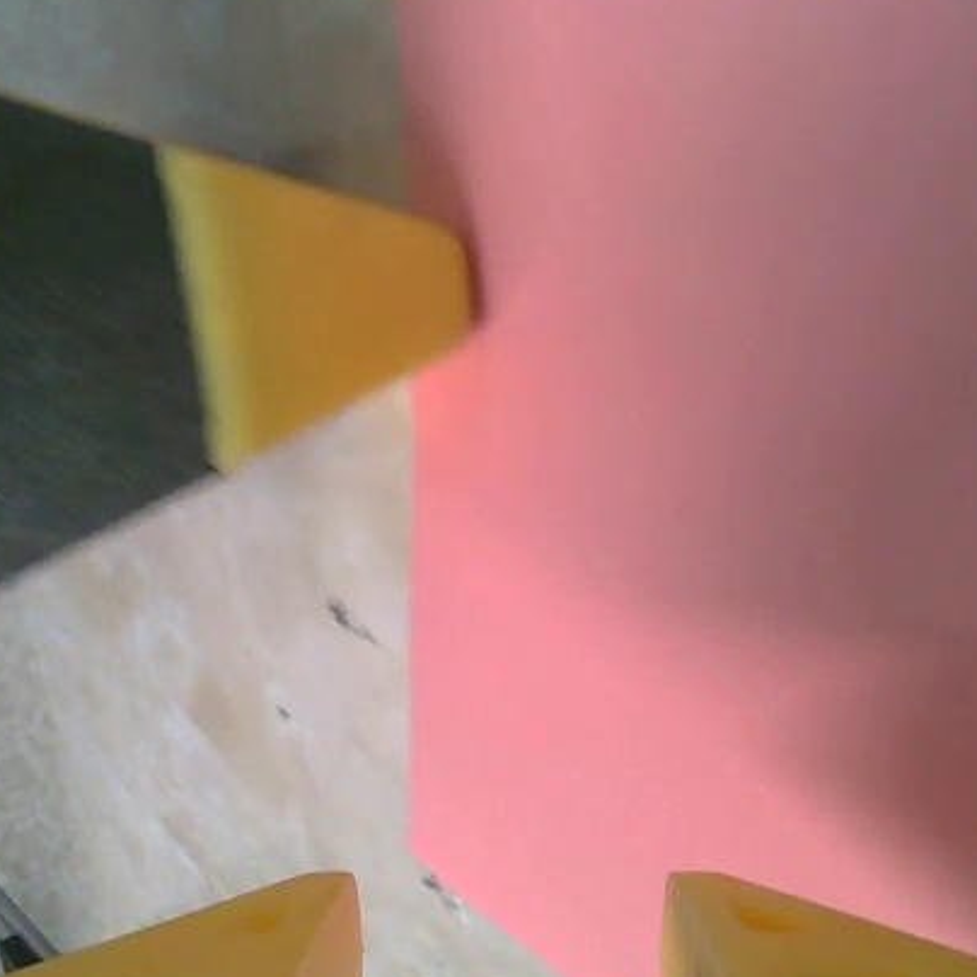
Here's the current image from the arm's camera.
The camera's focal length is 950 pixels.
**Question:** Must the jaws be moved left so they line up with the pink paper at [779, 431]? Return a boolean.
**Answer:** false

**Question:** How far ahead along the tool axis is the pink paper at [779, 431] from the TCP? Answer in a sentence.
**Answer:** That'd be 2.7 cm.

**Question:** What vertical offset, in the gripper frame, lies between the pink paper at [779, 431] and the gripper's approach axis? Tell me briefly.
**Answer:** 4.1 cm up relative to the gripper axis.

